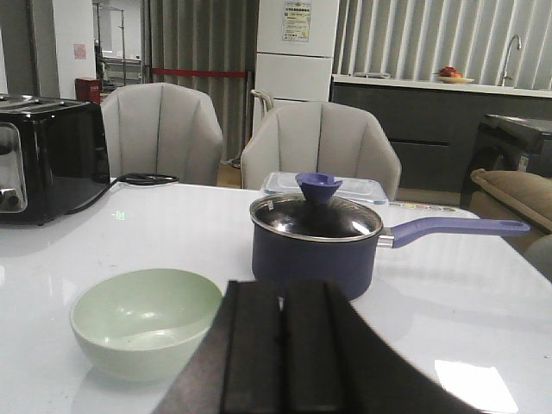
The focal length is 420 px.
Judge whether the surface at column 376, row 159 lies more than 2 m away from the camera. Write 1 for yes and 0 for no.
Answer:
0
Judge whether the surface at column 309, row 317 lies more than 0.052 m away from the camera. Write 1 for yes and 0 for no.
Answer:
1
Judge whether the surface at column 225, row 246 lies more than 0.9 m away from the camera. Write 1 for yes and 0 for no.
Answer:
0
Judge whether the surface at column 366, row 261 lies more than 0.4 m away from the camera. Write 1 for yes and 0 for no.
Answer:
1
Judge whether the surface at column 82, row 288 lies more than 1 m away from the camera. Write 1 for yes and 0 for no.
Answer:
0
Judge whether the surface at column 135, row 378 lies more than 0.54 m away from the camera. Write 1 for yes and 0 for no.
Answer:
0
